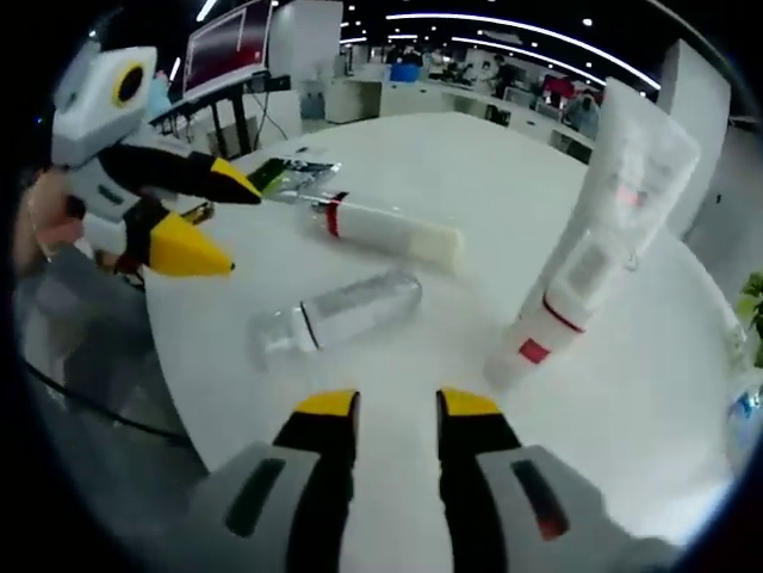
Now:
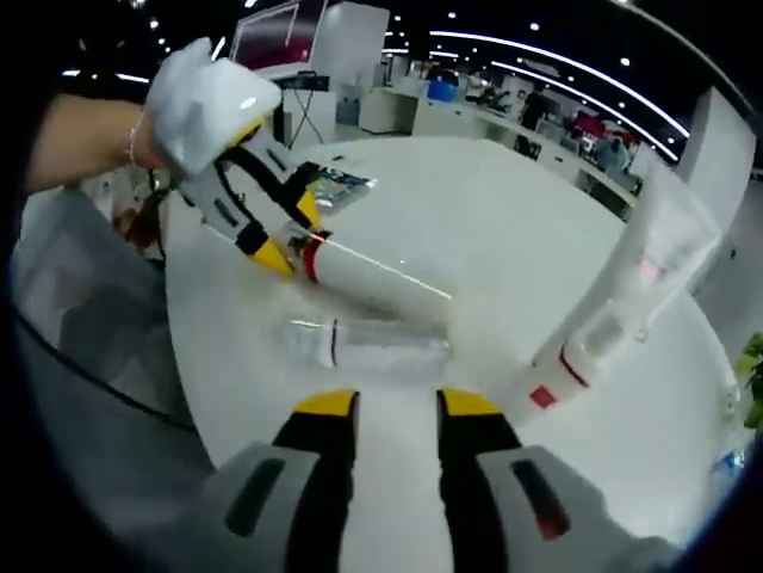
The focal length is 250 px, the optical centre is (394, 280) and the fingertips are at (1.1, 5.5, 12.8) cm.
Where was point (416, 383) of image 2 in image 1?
[400, 341]
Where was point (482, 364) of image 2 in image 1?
[467, 329]
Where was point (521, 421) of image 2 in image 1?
[513, 382]
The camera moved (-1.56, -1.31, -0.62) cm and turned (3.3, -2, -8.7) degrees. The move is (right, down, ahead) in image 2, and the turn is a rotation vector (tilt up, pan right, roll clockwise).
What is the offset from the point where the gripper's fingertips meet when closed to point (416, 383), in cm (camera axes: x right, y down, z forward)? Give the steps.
Same point in image 1: (400, 341)
Lens distortion: too large to triangulate
Estimated depth ≈ 17.1 cm
Right of the camera ≈ 1.6 cm
Down from the camera ≈ 7.5 cm
Offset = (right, down, depth) - fingertips = (1.6, 7.5, 17.1) - (1.1, 5.5, 12.8) = (0.5, 2.0, 4.3) cm
Between the fingers? no
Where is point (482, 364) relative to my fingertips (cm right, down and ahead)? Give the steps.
Same point in image 1: (467, 329)
Lens distortion: too large to triangulate
Estimated depth ≈ 18.8 cm
Right of the camera ≈ 7.2 cm
Down from the camera ≈ 6.9 cm
Offset = (right, down, depth) - fingertips = (7.2, 6.9, 18.8) - (1.1, 5.5, 12.8) = (6.1, 1.4, 6.0) cm
Between the fingers? no
